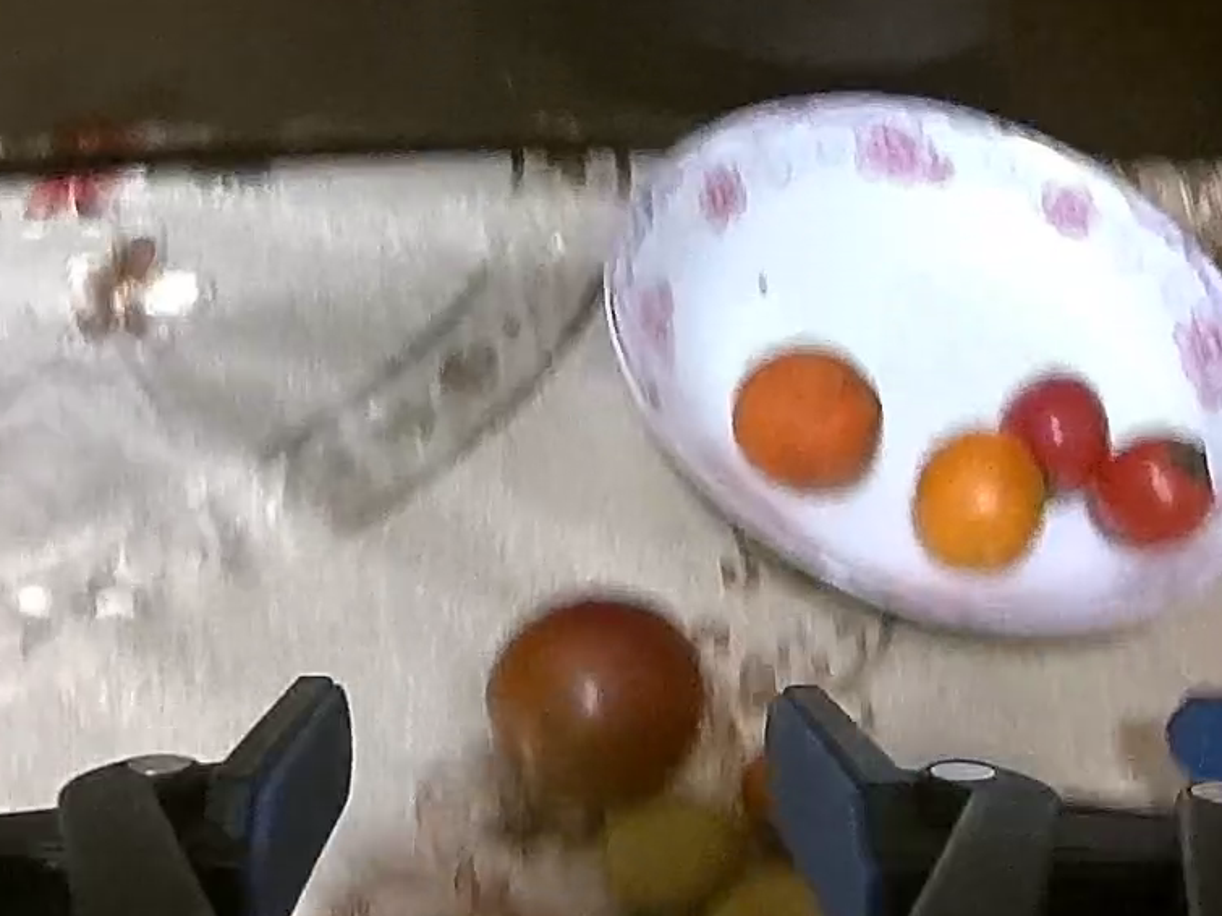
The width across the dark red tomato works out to 4.1 centimetres.
